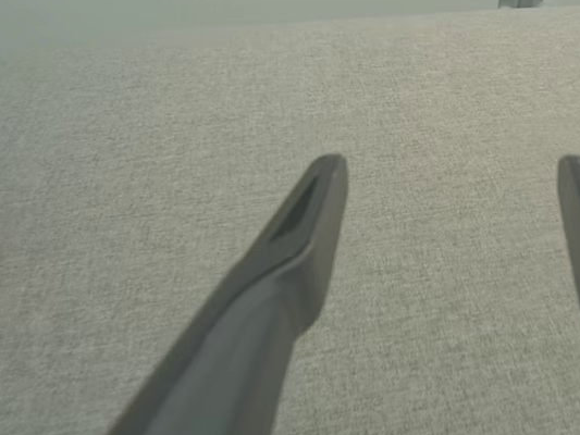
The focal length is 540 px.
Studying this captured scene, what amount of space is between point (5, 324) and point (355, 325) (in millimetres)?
123

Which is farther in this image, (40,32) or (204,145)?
(40,32)

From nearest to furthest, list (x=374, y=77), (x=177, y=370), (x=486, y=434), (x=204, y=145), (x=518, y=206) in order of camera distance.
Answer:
1. (x=177, y=370)
2. (x=486, y=434)
3. (x=518, y=206)
4. (x=204, y=145)
5. (x=374, y=77)

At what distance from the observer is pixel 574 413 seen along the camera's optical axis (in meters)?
0.16

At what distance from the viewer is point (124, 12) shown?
0.70 m

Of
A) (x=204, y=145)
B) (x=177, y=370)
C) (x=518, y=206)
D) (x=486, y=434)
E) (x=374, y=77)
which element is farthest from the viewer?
(x=374, y=77)

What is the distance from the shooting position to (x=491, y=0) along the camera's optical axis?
2.193 feet

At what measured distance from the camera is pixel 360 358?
7.30 inches

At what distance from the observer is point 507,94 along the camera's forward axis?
0.916ft

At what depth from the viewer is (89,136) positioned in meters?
0.30

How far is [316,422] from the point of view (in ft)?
0.57

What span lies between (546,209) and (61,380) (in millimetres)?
188

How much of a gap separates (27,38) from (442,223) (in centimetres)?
67.0

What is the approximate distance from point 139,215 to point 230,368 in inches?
7.36

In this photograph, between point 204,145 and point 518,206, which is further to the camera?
point 204,145

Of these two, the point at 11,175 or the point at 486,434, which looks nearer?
the point at 486,434

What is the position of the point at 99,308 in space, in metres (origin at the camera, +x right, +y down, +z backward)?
(-0.066, 0.031, -0.218)

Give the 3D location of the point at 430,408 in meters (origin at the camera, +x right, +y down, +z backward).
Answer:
(0.044, 0.060, -0.170)

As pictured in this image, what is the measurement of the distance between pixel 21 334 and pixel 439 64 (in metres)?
0.24

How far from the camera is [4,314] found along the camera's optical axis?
0.22 m

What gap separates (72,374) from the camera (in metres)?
0.20

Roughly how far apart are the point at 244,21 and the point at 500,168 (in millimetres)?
542

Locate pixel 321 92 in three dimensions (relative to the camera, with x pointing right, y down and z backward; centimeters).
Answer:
(1.7, -7.1, -30.4)
